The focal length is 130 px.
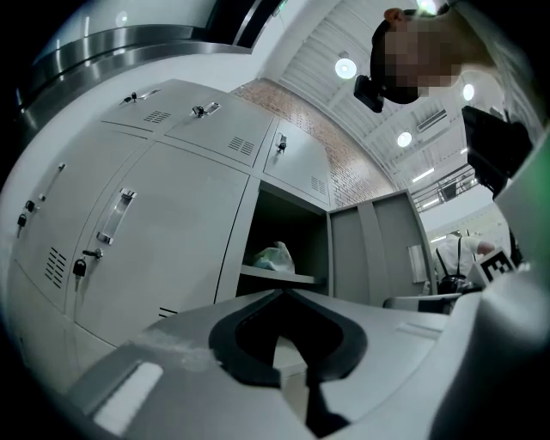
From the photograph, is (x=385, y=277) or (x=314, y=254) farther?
(x=314, y=254)

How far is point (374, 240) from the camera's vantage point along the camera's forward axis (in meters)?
0.277

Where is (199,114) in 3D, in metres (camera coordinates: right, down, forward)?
(-0.239, -0.332, 0.297)

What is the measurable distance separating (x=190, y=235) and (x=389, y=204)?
473 millimetres

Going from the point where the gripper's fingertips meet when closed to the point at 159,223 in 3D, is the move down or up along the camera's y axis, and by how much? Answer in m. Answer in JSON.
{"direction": "up", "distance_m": 0.052}

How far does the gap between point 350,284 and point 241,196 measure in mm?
338

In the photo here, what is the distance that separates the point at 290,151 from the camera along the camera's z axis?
1.444ft

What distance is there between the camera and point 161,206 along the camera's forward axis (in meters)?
0.189

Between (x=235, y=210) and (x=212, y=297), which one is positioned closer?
(x=212, y=297)

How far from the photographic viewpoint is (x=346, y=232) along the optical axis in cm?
35.0

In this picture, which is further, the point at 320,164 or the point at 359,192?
the point at 359,192

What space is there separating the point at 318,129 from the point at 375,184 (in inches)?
66.62

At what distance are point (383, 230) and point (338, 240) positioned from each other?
12.8cm

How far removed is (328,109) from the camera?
9.050 ft

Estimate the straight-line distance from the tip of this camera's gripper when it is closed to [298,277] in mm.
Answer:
242

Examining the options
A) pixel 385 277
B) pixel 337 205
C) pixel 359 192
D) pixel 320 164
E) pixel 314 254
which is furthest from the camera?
pixel 359 192

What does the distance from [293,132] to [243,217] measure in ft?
1.629

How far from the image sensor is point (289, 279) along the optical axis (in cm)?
31.3

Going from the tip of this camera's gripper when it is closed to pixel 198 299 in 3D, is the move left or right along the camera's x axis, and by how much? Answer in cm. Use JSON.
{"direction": "left", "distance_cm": 13.2}

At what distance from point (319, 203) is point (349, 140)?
11.356 feet

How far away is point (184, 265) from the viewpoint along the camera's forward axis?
178mm

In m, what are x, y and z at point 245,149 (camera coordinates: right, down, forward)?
(-0.091, -0.209, 0.338)

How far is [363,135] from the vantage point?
3.264 meters

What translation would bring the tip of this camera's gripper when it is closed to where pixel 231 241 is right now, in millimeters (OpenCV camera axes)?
(-93, -18, 123)

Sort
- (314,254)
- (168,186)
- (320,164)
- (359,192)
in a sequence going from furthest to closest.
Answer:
(359,192), (320,164), (314,254), (168,186)

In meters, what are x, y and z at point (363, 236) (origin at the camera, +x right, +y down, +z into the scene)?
(0.228, 0.039, 0.307)

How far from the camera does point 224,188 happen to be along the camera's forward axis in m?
0.264
